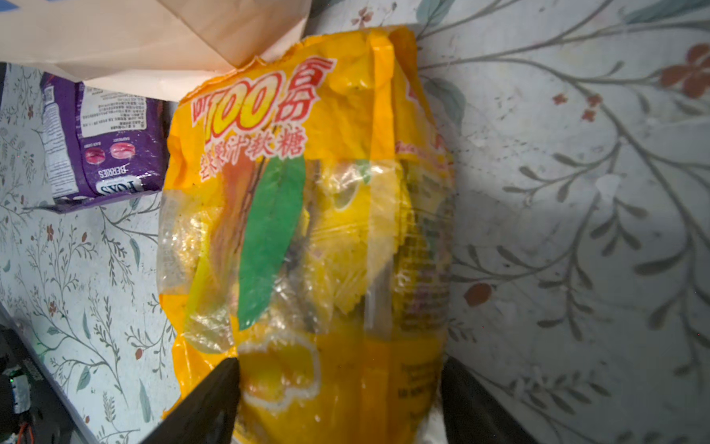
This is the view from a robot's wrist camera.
Looking at the spot at pixel [279, 72] and the spot at pixel [29, 173], the camera sits closer to the spot at pixel [279, 72].
The spot at pixel [540, 152] sits 4.1 inches from the camera.
The spot at pixel [469, 155] and the spot at pixel [29, 173] sit about 19.6 inches from each other.
The spot at pixel [469, 155] is at a depth of 4.5 inches.
The spot at pixel [612, 231] is at a depth of 3.8 inches.
The camera's distance to the spot at pixel [602, 312] comes out to 3.8 inches.
The depth of the spot at pixel [351, 94] is 3.5 inches.
